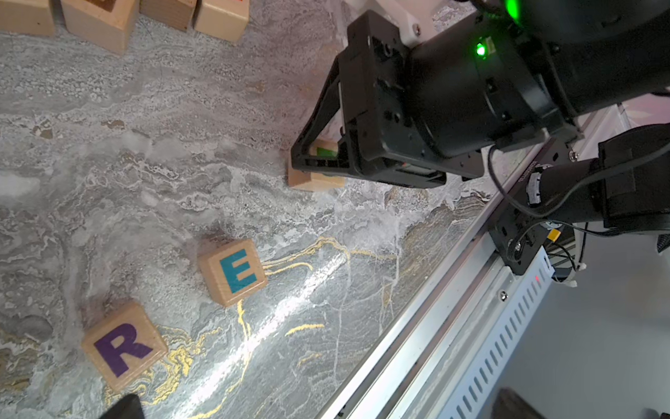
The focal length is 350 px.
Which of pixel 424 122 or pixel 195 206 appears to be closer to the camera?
pixel 424 122

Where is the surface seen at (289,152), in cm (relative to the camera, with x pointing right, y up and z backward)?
(-3.5, 4.0, -26.6)

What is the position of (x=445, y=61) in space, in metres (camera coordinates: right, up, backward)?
(0.048, 0.060, -0.157)

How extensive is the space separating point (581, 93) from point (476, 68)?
1.50 inches

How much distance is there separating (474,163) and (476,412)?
252mm

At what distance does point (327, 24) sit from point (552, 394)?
0.44 m

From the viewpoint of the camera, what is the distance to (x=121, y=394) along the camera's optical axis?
0.638 ft

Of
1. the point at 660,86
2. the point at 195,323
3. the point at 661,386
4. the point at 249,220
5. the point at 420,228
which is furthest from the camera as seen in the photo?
the point at 661,386

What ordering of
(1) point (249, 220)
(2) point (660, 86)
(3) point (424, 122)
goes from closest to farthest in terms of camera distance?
(2) point (660, 86) < (3) point (424, 122) < (1) point (249, 220)

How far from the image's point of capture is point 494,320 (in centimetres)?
37.3

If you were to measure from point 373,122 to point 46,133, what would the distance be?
17.7cm

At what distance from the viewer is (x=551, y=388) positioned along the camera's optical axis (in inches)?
16.32

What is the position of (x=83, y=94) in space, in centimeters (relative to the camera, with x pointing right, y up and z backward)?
(-14.5, 6.2, -19.7)

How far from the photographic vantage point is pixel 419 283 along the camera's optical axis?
1.063ft

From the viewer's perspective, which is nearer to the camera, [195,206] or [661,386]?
[195,206]

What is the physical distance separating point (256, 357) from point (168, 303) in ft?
0.22

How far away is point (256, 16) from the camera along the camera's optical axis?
26.2 cm

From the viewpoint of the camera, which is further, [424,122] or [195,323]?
[195,323]

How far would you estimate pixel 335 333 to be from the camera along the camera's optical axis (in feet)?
0.89

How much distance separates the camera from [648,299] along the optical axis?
0.58 metres

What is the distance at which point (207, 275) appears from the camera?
20.9 centimetres

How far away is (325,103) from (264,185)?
0.08m

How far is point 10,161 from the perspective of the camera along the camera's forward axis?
0.18 m
